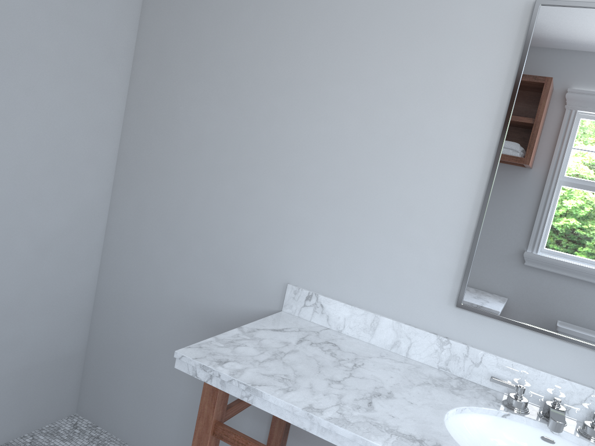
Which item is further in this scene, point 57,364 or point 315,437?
point 57,364

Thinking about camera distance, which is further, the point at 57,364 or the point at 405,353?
the point at 57,364

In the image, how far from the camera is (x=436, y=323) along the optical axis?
5.70 feet

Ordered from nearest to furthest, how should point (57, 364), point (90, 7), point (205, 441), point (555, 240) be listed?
point (205, 441) → point (555, 240) → point (90, 7) → point (57, 364)

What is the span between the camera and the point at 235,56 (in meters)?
2.07

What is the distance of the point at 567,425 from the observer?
4.89 feet

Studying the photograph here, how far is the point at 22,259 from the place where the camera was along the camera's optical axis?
2.08m

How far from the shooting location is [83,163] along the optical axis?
2227mm

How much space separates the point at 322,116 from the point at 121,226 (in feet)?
3.61

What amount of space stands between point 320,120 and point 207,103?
525 millimetres

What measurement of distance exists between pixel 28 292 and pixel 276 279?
105 cm

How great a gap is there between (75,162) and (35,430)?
124 centimetres

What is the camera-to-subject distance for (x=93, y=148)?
2.25m

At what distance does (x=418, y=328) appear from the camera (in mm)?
1744

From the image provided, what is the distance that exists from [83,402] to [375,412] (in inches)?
69.9

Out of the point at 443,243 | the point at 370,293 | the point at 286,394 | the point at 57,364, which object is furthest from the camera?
the point at 57,364

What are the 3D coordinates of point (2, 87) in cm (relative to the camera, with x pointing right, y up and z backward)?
(-105, 48, -184)

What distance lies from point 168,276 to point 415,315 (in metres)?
1.09

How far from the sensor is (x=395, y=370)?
1.63 metres

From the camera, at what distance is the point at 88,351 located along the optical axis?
250 cm

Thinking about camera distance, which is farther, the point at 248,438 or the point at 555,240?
the point at 555,240

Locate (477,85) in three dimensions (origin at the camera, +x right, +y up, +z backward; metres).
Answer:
(0.58, 0.44, -1.66)

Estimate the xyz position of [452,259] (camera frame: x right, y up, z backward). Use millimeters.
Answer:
(513, -122, -1705)
